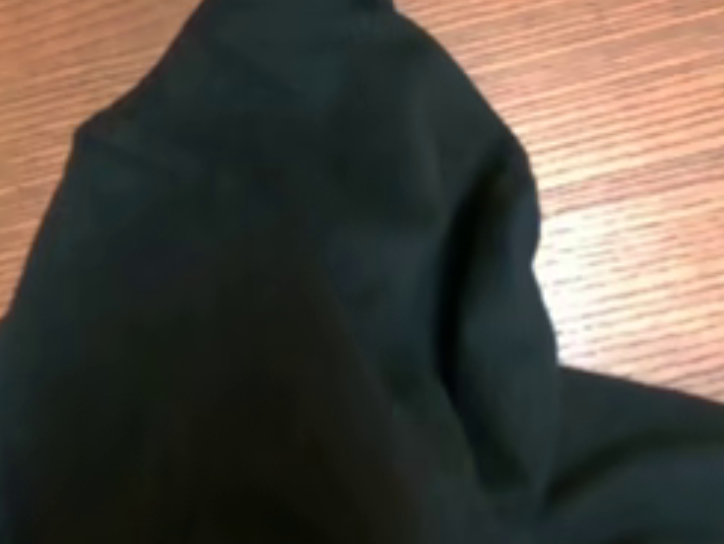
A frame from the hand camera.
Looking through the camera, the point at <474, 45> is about 34 cm away.
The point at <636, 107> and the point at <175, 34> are 16 cm apart.
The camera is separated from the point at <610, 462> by 31 cm.
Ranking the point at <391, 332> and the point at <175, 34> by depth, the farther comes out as the point at <175, 34>.
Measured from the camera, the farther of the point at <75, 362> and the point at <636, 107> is the point at <636, 107>.
